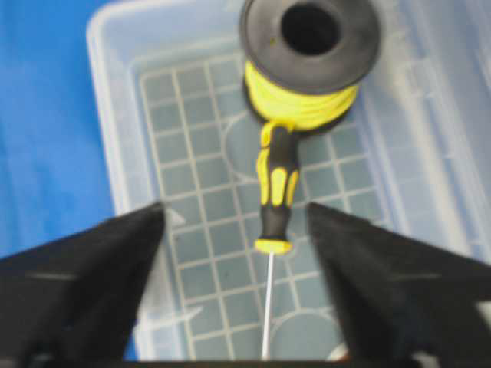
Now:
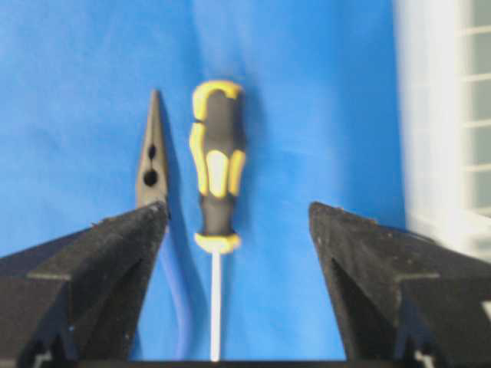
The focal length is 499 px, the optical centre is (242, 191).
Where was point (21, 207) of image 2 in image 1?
out of view
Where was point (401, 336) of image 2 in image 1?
on the gripper
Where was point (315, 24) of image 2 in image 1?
[88, 121]
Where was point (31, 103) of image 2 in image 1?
out of view
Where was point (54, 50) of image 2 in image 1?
out of view
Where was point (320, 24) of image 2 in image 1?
[91, 121]
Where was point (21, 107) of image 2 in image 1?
out of view
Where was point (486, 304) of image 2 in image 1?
on the gripper
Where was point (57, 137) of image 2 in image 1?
out of view
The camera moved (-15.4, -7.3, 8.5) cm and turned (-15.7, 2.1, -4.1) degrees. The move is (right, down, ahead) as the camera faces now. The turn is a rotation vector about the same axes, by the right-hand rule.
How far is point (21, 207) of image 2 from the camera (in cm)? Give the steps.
In image 1: out of view, so can't triangulate
Depth ≈ 27.8 cm
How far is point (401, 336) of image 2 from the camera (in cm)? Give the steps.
In image 1: it moves with the camera, so can't triangulate
Depth ≈ 9.0 cm
